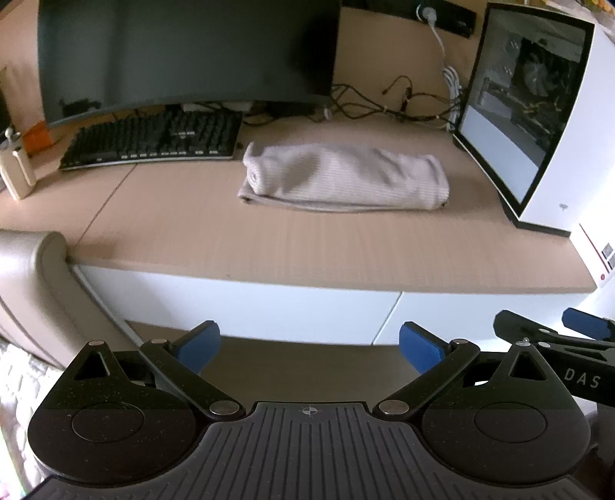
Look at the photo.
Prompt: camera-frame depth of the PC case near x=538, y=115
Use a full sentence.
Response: The distance from the camera to the PC case near x=538, y=115 is 13 inches.

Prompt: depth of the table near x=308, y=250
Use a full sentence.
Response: The distance from the camera to the table near x=308, y=250 is 13 inches.

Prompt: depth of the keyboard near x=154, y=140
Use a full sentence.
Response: The distance from the camera to the keyboard near x=154, y=140 is 19 inches.

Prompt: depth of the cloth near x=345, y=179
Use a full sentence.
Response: The distance from the camera to the cloth near x=345, y=179 is 15 inches.

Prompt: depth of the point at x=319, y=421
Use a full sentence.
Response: The distance from the camera to the point at x=319, y=421 is 2 inches.

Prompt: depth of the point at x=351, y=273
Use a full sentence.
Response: The distance from the camera to the point at x=351, y=273 is 13 inches.

